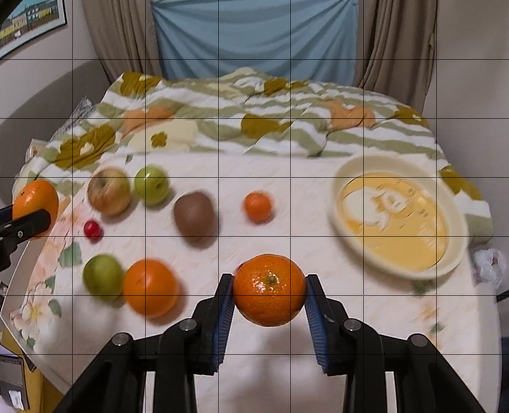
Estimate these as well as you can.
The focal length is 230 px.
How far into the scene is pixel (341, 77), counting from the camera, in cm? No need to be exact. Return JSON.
{"value_cm": 128}
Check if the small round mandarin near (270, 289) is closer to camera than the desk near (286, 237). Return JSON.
{"value": true}
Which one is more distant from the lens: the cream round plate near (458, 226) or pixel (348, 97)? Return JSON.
{"value": "pixel (348, 97)"}
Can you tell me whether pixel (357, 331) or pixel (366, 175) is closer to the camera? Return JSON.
{"value": "pixel (357, 331)"}
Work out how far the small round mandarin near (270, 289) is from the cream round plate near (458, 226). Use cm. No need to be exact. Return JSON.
{"value_cm": 28}
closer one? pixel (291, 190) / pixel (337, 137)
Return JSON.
{"value": "pixel (291, 190)"}
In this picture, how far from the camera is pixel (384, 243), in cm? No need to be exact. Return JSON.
{"value_cm": 23}
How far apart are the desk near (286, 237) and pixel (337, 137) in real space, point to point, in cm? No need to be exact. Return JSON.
{"value_cm": 61}
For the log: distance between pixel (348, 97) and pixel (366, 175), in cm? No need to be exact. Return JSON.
{"value_cm": 87}
